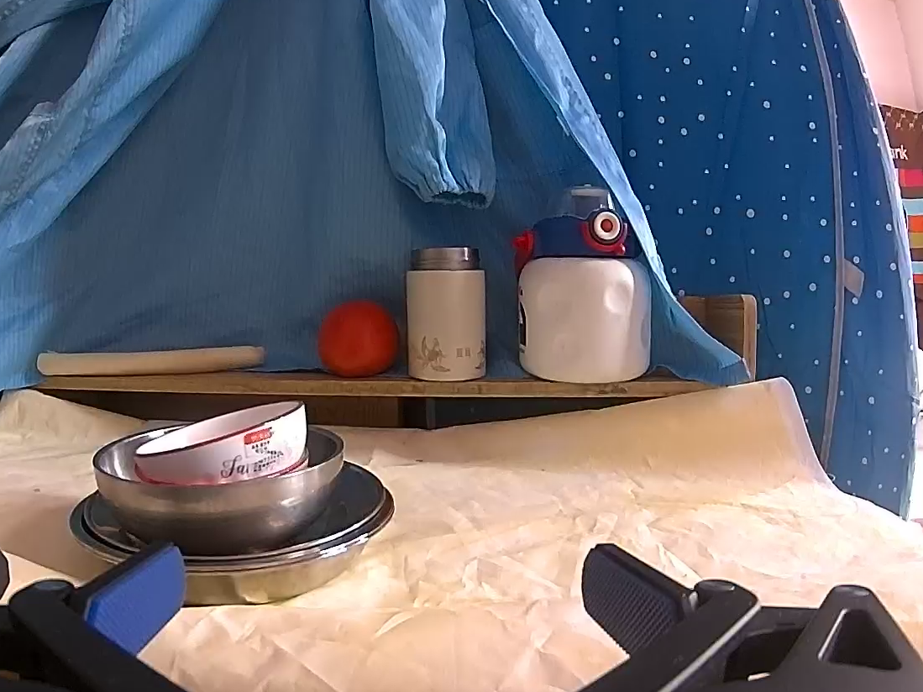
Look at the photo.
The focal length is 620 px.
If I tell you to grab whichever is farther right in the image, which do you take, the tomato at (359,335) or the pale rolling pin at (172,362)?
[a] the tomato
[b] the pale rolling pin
a
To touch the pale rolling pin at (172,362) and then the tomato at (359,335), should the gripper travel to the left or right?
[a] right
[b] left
a
